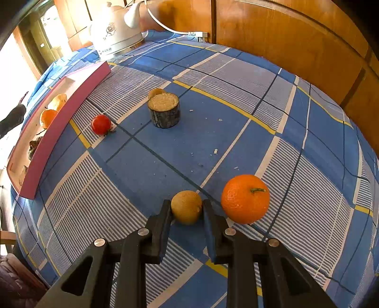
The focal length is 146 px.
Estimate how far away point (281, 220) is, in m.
0.108
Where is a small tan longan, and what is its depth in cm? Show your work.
Location: (186, 207)
Opposite edges: (186, 190), (186, 225)
Span in pixels = 225 − 190 = 35 px
True span ≈ 2.6 cm
Depth = focal length × true span ÷ span in pixels = 146 × 2.6 ÷ 35 = 10.8 cm
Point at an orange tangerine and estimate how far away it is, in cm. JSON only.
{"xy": [245, 198], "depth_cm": 9.2}
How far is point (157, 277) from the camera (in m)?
0.093
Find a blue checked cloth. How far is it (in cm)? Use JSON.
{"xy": [236, 141], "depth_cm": 14.5}
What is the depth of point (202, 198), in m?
0.123
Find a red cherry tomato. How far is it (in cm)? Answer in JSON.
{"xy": [101, 124], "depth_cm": 14.6}
